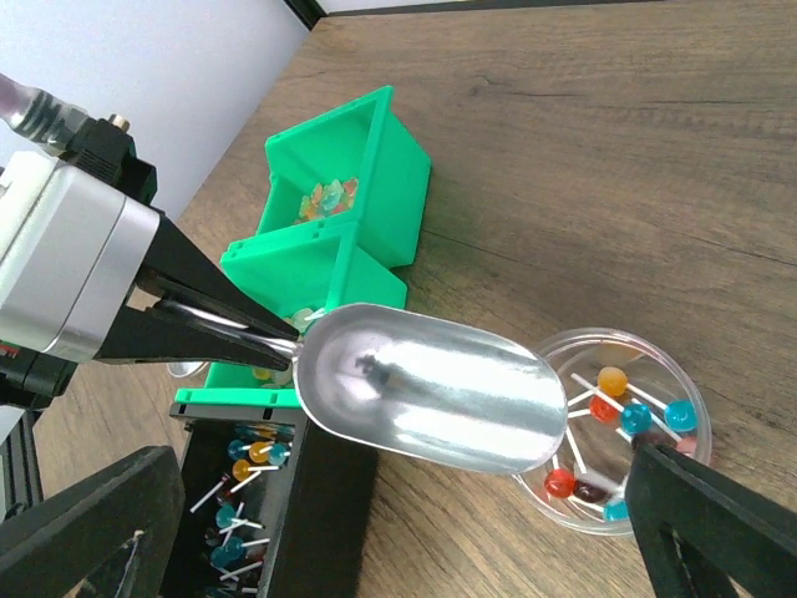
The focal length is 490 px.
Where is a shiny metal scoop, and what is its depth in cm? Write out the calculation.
Position in the image: (425, 386)
Edges: (293, 354), (565, 422)
Size in the image = √((565 − 293)² + (422 − 354)²) = 280 px
Actual size ≈ 11.8 cm
Distance from the camera = focal length × actual size / size in the image = 490 × 11.8 / 280 = 20.6 cm
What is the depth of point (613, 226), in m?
0.296
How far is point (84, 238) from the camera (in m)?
0.111
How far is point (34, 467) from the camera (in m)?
0.608
